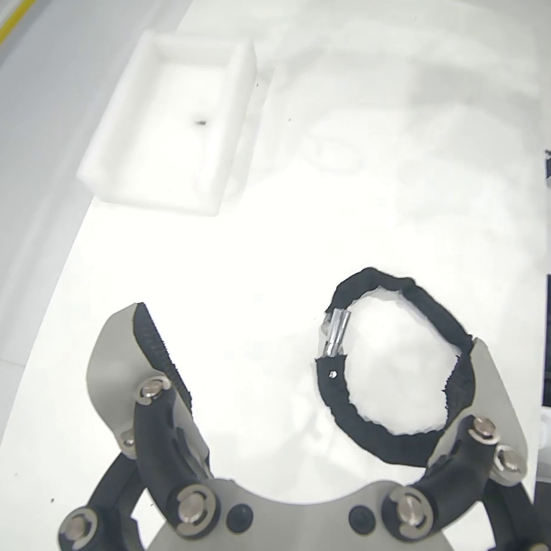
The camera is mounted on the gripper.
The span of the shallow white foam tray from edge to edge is 17.0 cm.
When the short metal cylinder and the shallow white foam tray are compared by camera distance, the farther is the shallow white foam tray.
